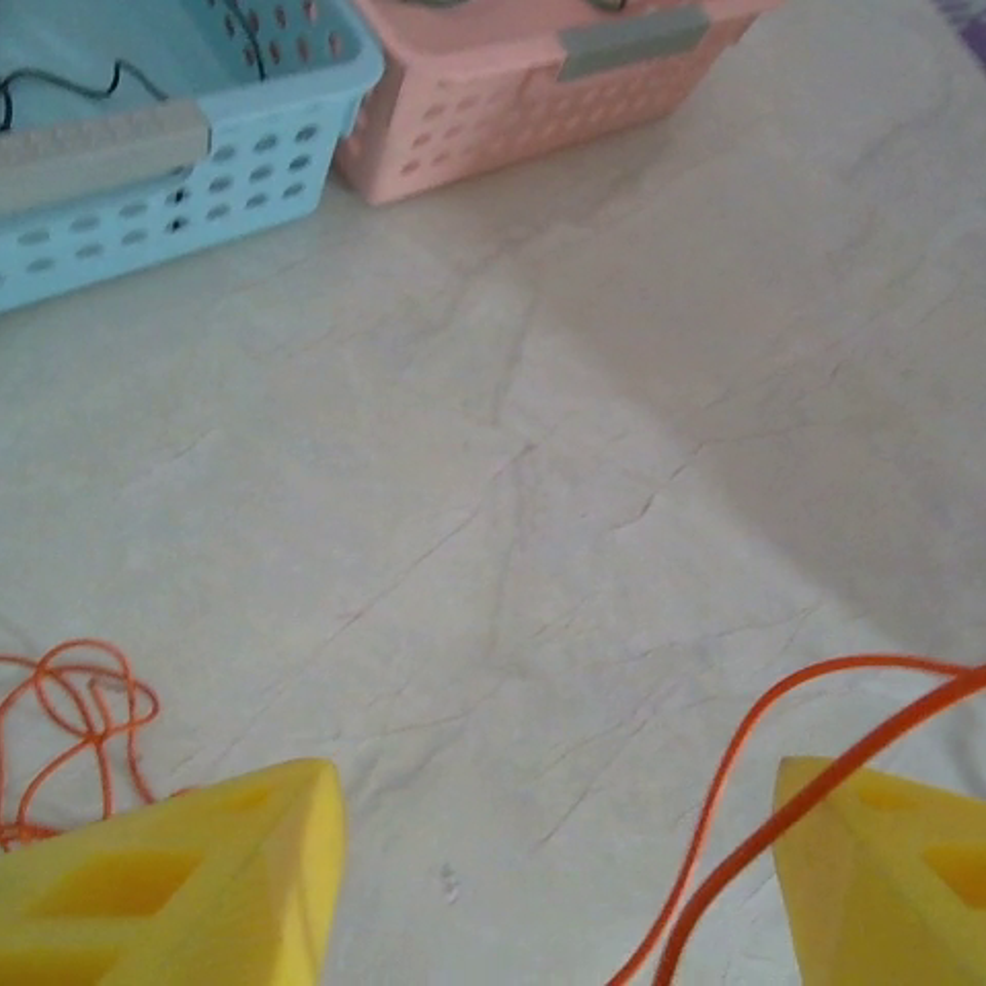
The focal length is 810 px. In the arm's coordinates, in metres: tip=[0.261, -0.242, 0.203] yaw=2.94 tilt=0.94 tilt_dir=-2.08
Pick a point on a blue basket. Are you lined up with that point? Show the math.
Blue basket: at (122, 190)
Going straight down, the gripper lands at: (325, 837)
Error right in the image ~ -0.086 m
Error up in the image ~ 0.171 m
Image right, in the arm's axes = (cos(yaw), sin(yaw)) = (cos(2.94), sin(2.94)) = (-0.980, 0.200)
Image up, in the arm's axes = (-sin(yaw), cos(yaw)) = (-0.200, -0.980)
Move = error right * image right + error up * image up = -0.086 * (-0.980, 0.200) + 0.171 * (-0.200, -0.980) = (0.050, -0.185) m
New position = tip + move = (0.261, -0.242) + (0.050, -0.185) = (0.311, -0.427) m
Distance to move = sqrt(0.050**2 + (-0.185)**2) = 0.192 m
Lined up (within 0.02 m)? 0.192 >= 0.02, so no
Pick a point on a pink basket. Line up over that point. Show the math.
Pink basket: at (491, 83)
Going straight down, the gripper lands at: (325, 837)
Error right in the image ~ 0.020 m
Error up in the image ~ 0.246 m
Image right, in the arm's axes = (cos(yaw), sin(yaw)) = (cos(2.94), sin(2.94)) = (-0.980, 0.200)
Image up, in the arm's axes = (-sin(yaw), cos(yaw)) = (-0.200, -0.980)
Move = error right * image right + error up * image up = 0.020 * (-0.980, 0.200) + 0.246 * (-0.200, -0.980) = (-0.069, -0.237) m
New position = tip + move = (0.261, -0.242) + (-0.069, -0.237) = (0.192, -0.479) m
Distance to move = sqrt((-0.069)**2 + (-0.237)**2) = 0.247 m
Lined up before the move (within 0.02 m)? 0.247 >= 0.02, so no
